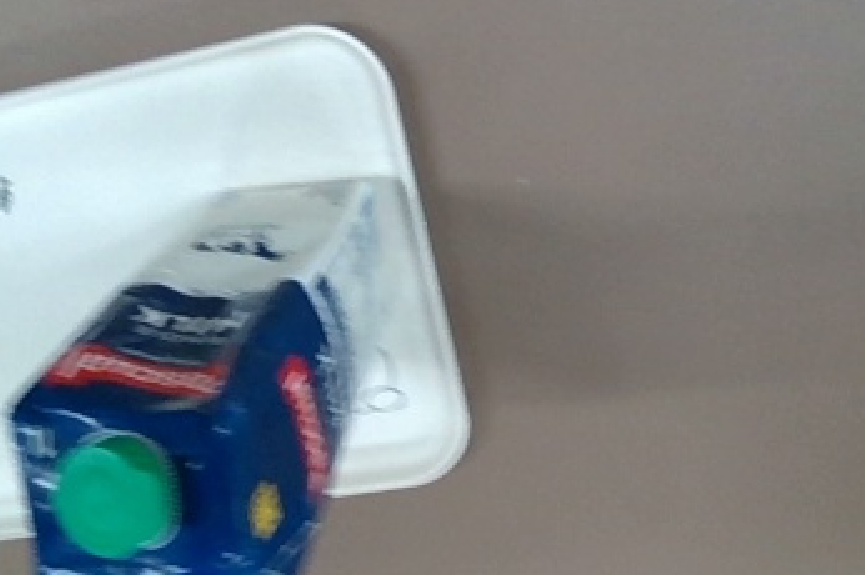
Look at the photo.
From the image, the width of the green cap is estimated at 3.4 centimetres.
The camera sees the green cap at a depth of 25.1 centimetres.
